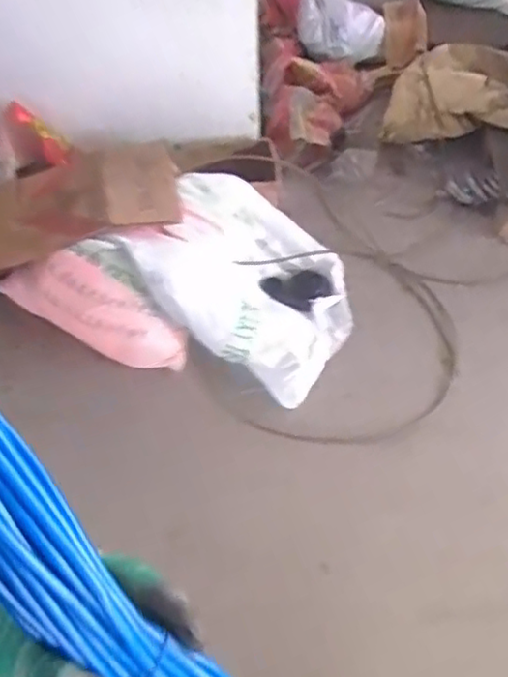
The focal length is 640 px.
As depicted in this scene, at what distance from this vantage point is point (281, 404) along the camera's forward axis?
161.4cm

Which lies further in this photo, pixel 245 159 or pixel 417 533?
pixel 245 159

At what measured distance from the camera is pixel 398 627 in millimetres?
1243

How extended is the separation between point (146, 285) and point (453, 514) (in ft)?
2.840

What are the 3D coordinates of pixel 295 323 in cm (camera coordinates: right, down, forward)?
(11.0, -3.9, 169.0)

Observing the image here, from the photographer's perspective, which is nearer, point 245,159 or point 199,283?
point 199,283

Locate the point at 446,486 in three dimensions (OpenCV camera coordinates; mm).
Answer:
(424, 327, 1394)

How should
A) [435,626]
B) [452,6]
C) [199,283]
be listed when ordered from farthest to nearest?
[452,6] → [199,283] → [435,626]

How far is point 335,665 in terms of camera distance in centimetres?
122.9

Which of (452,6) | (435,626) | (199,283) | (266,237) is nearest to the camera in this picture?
(435,626)

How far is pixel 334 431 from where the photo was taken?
1582 mm

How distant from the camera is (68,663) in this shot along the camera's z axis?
349 mm

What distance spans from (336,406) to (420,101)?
42.31 inches

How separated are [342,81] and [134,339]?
1219 millimetres

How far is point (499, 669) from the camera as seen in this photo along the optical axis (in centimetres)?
118.0

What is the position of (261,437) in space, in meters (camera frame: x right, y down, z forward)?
(0.020, 0.250, 1.610)

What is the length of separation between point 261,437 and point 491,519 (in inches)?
22.61

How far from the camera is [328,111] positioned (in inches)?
81.56

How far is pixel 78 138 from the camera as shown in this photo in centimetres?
174.7

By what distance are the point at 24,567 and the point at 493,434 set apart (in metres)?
1.295

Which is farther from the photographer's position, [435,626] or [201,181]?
[201,181]

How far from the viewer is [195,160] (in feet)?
6.130

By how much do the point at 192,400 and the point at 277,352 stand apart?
0.871 feet
